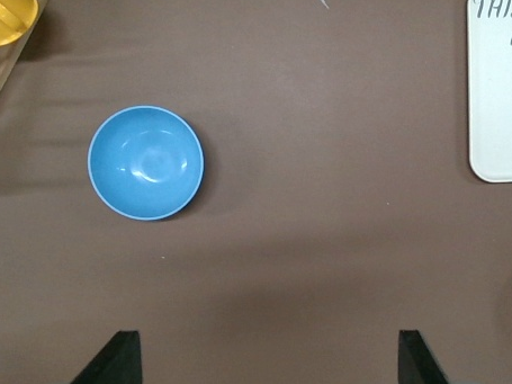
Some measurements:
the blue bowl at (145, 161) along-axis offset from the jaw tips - 388 mm
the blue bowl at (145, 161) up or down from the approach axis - up
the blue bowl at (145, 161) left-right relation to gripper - left
